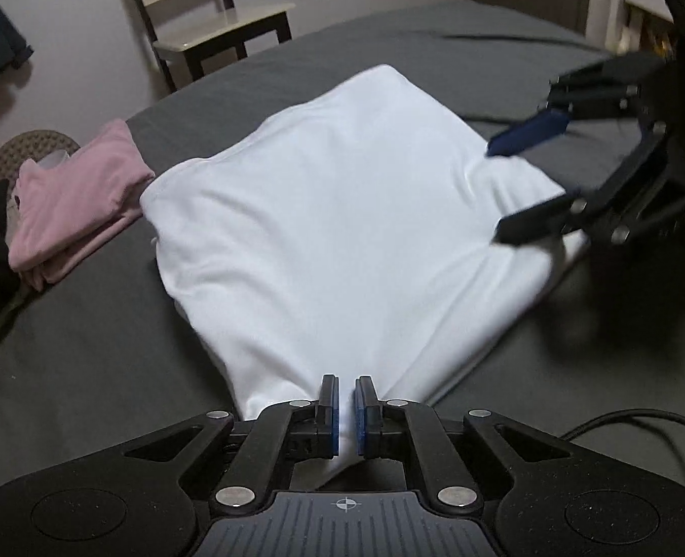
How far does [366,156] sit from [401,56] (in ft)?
0.96

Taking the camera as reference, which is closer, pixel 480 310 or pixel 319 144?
pixel 480 310

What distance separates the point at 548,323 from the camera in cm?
17.5

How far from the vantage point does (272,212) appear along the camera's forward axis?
18.7 cm

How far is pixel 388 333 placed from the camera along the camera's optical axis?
0.16 metres

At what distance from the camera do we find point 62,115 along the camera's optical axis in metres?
1.06

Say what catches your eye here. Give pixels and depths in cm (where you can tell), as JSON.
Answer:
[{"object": "dark grey bed sheet", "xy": [93, 351], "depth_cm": 20.2}, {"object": "black cable", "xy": [651, 427]}]

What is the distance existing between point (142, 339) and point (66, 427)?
3.04 inches

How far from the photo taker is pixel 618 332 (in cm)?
16.4

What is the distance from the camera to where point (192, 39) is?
3.017 ft

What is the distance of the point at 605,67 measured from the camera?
0.537 feet

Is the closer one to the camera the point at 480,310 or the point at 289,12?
the point at 480,310

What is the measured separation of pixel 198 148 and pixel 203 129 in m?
0.04

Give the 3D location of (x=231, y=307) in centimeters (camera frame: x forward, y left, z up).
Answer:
(15.8, 4.8, -1.2)

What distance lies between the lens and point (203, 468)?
0.07 meters

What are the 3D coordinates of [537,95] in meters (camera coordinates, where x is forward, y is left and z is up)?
(0.329, -0.204, 0.195)

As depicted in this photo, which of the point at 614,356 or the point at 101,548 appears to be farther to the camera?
the point at 614,356

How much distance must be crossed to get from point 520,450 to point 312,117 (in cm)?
21.5
